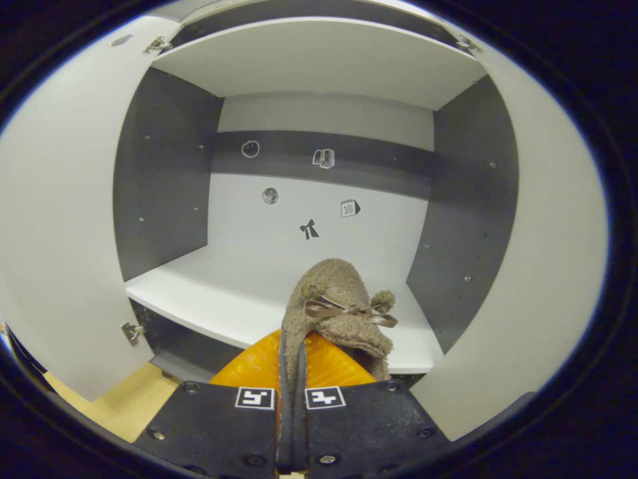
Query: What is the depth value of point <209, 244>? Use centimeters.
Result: Around 49.5cm.
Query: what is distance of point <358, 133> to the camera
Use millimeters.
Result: Around 377mm.
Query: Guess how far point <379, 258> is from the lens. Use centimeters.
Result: Around 44.3cm.
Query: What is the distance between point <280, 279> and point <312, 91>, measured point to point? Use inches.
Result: Around 17.8in.
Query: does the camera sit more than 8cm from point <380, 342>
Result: Yes.
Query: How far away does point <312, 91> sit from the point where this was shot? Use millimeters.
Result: Around 356mm.
